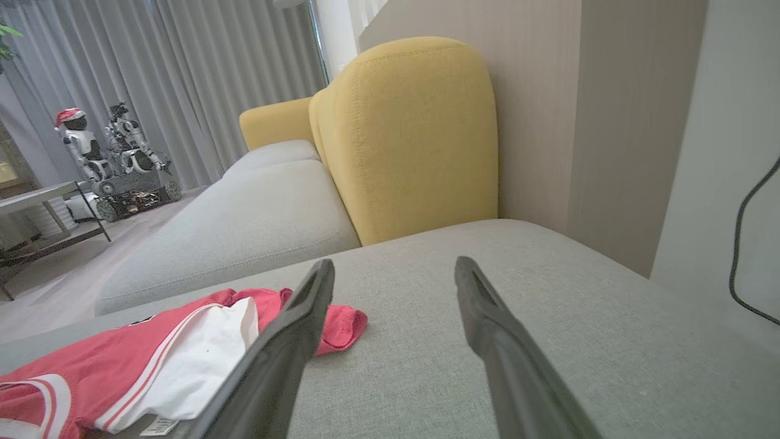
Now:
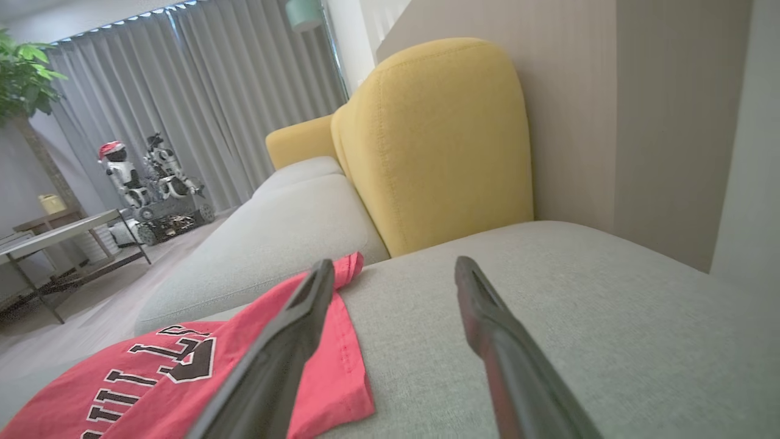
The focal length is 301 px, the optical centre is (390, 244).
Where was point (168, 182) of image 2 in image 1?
[132, 155]
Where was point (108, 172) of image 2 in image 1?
[66, 140]
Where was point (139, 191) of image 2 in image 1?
[99, 163]
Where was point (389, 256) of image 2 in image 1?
[359, 244]
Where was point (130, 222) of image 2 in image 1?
[89, 195]
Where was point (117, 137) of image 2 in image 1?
[77, 104]
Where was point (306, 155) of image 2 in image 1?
[282, 137]
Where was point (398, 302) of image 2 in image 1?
[364, 287]
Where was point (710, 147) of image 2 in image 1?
[657, 160]
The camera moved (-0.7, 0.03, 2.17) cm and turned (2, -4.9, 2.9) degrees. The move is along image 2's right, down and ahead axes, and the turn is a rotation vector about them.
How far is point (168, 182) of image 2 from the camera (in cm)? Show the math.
Match in image 1: (132, 155)
Lens distortion: small
Without the rotation = (132, 155) rotated by (-2, 4.9, -2.9) degrees = (172, 183)
Shift in x = 172 - 168 = 4 px, too small to triangulate
Depth ≈ 293.6 cm
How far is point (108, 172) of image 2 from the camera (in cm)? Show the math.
Match in image 1: (66, 140)
Lens distortion: too large to triangulate
Depth ≈ 289.6 cm
